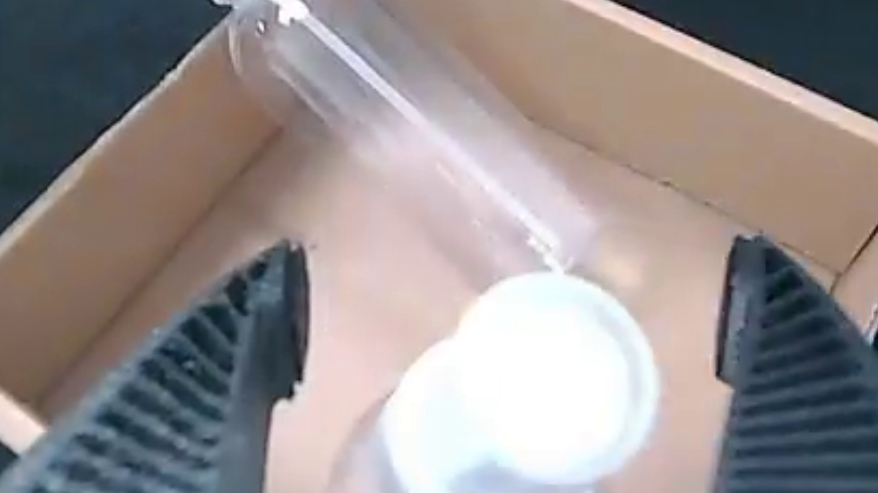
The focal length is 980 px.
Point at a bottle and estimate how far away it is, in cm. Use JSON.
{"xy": [325, 48], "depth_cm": 22.0}
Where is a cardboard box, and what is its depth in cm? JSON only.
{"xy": [680, 135], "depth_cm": 24.0}
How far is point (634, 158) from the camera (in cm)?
25.8
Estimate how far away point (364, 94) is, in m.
0.220
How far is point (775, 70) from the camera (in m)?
0.281
